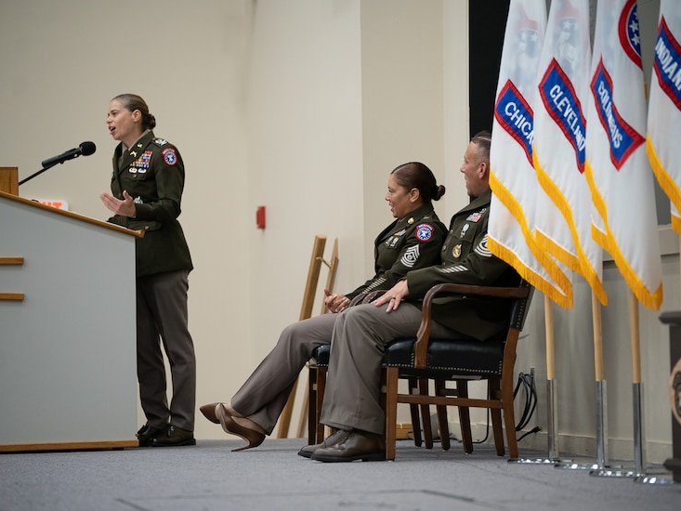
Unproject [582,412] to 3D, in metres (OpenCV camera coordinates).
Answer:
(0.95, 0.62, 7.90)

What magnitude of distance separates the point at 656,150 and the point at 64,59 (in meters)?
8.34

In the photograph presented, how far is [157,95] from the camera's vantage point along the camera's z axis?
1393 cm

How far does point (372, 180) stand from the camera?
10509mm

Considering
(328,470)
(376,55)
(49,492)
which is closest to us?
(49,492)

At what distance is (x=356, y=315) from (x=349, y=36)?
4.08 m

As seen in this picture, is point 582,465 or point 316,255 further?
point 316,255

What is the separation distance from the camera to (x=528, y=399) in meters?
8.59

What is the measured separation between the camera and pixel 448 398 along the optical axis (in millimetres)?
7069

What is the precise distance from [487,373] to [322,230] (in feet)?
15.4

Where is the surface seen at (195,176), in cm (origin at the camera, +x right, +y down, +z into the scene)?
(-101, -55, 1403)

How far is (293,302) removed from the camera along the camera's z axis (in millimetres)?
12643

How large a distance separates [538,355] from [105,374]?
1.89m

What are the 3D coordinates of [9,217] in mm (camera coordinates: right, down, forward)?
(-1277, -145, 7769)

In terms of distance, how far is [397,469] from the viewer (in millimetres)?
6258

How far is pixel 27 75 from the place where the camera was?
1338 cm

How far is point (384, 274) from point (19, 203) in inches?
61.5

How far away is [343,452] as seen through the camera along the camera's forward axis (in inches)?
268

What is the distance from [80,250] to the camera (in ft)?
26.3

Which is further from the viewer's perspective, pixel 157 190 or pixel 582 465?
pixel 157 190

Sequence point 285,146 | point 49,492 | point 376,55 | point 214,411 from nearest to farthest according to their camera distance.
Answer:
1. point 49,492
2. point 214,411
3. point 376,55
4. point 285,146

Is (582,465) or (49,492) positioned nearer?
(49,492)

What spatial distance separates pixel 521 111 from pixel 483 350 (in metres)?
0.85
